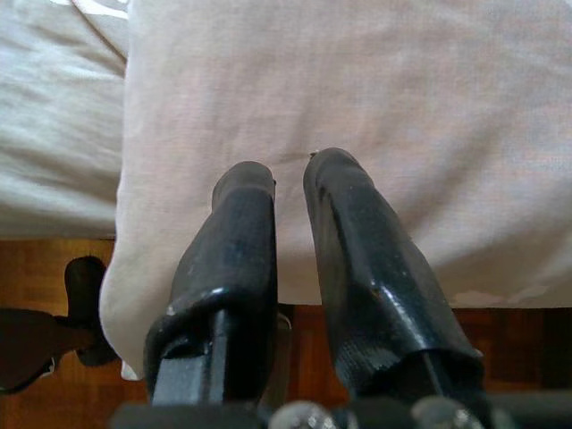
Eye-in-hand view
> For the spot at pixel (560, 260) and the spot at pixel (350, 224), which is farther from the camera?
spot at pixel (560, 260)
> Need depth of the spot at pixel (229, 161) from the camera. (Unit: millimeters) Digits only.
161
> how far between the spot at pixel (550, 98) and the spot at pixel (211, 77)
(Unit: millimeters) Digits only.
155
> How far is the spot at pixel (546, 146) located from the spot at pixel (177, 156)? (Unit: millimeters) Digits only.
171
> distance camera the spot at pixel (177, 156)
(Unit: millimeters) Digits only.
162
